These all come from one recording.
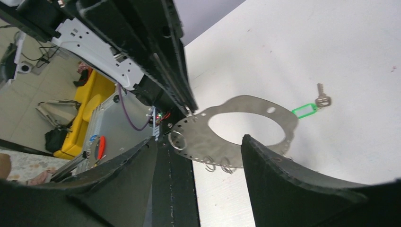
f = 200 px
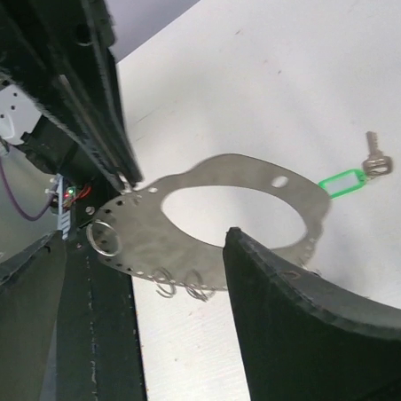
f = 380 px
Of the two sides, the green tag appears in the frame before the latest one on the right.
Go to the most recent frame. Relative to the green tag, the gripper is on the left.
